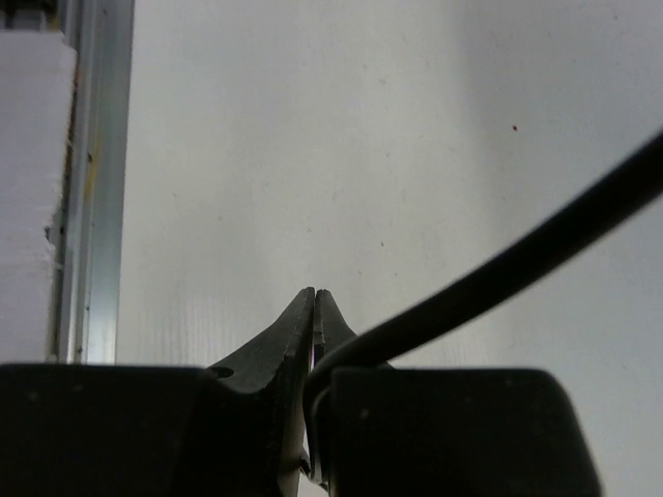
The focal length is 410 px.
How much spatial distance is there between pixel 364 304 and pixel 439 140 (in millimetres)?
150

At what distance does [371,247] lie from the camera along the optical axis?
30.5cm

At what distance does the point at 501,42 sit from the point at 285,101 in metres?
0.203

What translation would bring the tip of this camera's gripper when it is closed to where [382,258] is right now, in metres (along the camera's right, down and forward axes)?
(0.044, -0.014, 0.154)

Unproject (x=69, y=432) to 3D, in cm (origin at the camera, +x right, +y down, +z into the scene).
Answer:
(-2.0, 1.4, 3.1)

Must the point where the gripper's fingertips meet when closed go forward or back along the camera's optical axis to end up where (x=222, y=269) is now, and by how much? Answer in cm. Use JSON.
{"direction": "forward", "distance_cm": 14.1}

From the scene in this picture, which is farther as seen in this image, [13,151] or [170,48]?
[170,48]

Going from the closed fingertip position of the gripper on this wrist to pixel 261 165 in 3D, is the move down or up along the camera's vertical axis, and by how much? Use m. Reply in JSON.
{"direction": "up", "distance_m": 0.085}

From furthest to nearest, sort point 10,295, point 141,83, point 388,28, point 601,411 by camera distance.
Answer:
point 388,28 → point 141,83 → point 601,411 → point 10,295

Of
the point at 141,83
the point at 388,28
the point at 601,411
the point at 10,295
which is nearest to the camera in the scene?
the point at 10,295

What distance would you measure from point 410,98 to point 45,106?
0.939 feet

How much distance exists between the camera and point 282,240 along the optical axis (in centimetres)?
30.0

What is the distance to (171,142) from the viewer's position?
1.014 feet

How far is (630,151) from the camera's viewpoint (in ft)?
1.132

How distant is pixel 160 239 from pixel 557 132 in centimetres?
33.4

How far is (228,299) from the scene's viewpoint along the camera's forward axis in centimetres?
28.6

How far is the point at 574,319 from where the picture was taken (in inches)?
12.07

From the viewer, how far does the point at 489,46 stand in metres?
0.356

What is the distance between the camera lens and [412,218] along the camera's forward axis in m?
0.313

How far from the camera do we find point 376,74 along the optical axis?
339 millimetres

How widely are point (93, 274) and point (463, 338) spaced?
0.268 m

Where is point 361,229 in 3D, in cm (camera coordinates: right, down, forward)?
(2.2, -1.9, 30.7)

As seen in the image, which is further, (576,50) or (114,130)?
(576,50)

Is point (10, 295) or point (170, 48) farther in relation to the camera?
point (170, 48)

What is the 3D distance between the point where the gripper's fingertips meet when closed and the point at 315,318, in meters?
0.035

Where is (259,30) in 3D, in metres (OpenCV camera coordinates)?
(-0.061, -0.188, 0.338)

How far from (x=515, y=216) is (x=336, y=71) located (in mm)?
188
